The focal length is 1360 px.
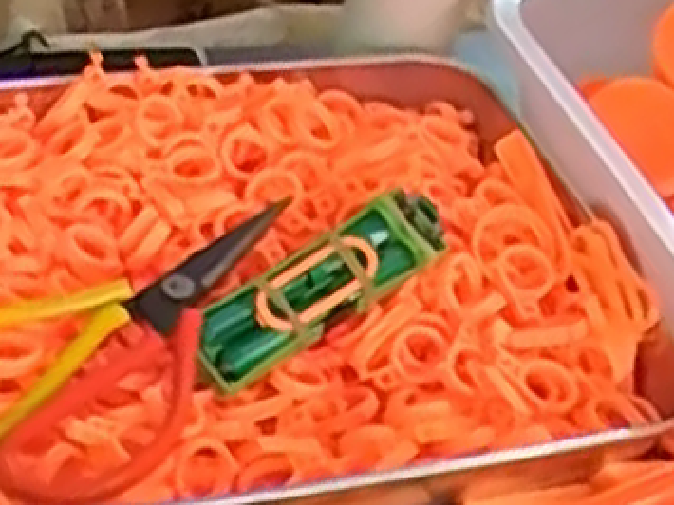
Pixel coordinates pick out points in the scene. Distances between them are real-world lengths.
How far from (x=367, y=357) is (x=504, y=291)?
0.217 ft

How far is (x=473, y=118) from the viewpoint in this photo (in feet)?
2.17

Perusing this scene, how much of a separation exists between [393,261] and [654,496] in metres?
0.13

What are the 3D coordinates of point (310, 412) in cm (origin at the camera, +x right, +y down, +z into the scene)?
(-1.0, 6.0, 50.7)

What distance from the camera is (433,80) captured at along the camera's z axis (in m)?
0.66

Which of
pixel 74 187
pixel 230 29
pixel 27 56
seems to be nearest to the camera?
pixel 74 187

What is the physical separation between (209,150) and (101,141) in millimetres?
46

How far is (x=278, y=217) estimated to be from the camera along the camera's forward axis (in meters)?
0.55

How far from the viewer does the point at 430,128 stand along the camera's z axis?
2.031ft

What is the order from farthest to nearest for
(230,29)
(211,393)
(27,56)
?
(230,29) → (27,56) → (211,393)

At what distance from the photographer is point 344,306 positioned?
0.52 metres

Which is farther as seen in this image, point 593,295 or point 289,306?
point 593,295

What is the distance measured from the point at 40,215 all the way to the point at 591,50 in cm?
29.3

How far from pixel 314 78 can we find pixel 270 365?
0.18 m

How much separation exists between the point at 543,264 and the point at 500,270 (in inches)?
0.74

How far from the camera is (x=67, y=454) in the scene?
450mm

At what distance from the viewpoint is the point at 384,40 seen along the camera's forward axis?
678 mm

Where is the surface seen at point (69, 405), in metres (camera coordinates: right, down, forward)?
(-0.090, 0.051, 0.453)

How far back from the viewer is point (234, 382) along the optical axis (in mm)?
496

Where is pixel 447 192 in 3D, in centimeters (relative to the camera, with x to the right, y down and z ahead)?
(4.6, -2.5, 58.4)

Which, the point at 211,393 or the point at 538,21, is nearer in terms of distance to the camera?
the point at 211,393

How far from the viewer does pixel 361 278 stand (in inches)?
20.43

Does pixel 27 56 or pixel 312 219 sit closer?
pixel 312 219
